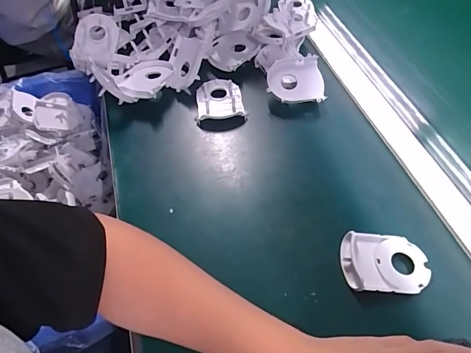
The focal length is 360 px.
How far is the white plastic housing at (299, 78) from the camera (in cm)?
52.8
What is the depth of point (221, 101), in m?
0.516
